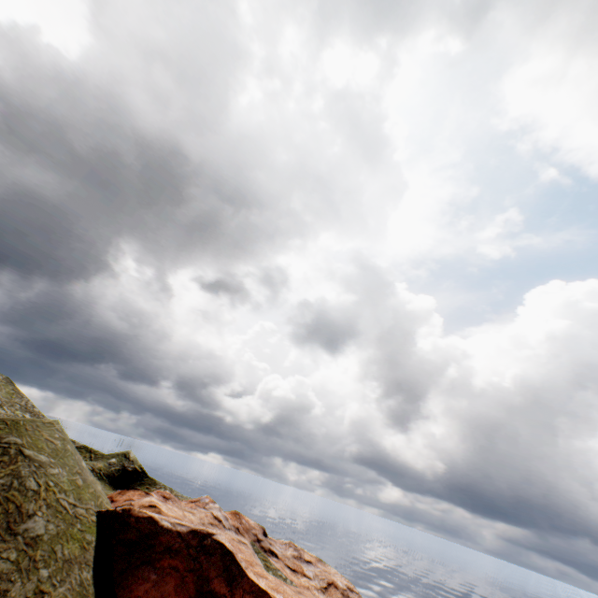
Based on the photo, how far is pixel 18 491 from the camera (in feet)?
64.5

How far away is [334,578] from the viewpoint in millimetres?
40469

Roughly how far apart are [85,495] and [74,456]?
154 inches

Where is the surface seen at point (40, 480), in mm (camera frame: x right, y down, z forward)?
(-18375, 12926, 21266)

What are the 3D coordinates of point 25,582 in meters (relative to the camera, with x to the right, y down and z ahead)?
(-15.15, 15.72, 16.58)

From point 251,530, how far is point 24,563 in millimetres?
27869

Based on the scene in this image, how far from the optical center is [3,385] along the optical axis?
50.8 meters

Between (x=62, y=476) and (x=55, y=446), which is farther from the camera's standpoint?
(x=55, y=446)

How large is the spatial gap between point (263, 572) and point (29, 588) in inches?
704

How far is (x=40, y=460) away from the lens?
2267cm

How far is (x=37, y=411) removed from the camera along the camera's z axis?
4956 centimetres

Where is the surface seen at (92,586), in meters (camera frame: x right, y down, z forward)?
(-13.48, 18.71, 19.47)

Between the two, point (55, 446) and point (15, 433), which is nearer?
point (15, 433)

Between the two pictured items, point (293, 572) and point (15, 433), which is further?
point (293, 572)

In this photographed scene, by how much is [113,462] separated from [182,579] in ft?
86.2

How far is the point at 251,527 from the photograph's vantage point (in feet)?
129

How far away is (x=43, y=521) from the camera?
19438 mm

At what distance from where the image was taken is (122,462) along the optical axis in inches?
1672

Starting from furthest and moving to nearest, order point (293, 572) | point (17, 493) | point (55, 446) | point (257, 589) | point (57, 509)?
point (293, 572) > point (55, 446) > point (257, 589) > point (57, 509) > point (17, 493)

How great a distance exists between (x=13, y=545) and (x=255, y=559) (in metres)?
23.3

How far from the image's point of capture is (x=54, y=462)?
23719mm

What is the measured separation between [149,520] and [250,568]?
991 cm

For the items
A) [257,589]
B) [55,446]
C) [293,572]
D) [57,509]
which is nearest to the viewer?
[57,509]
